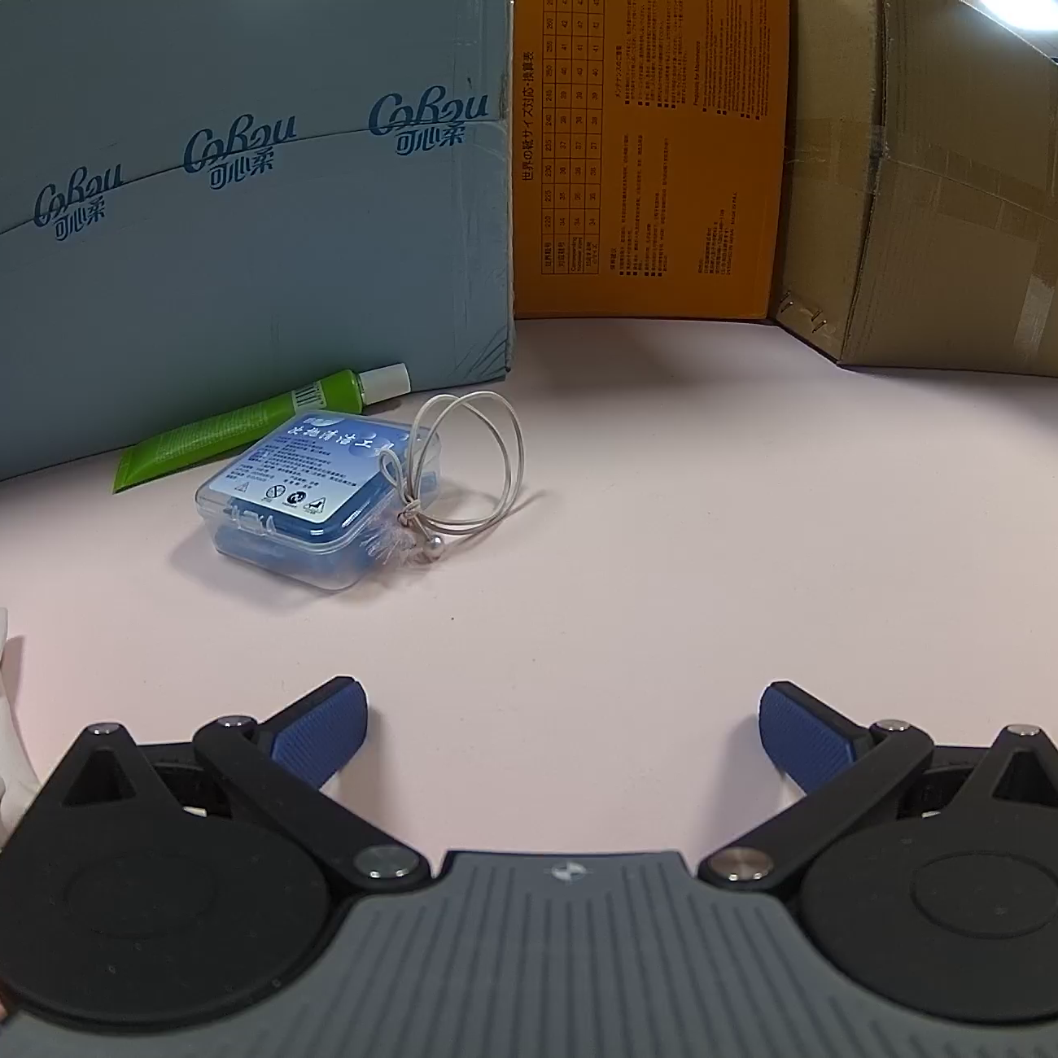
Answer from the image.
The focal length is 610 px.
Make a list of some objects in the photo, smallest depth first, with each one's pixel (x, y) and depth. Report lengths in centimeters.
- clear blue plastic case: [312, 502]; 18.4 cm
- green tube: [349, 391]; 27.4 cm
- brown cardboard box: [649, 137]; 33.8 cm

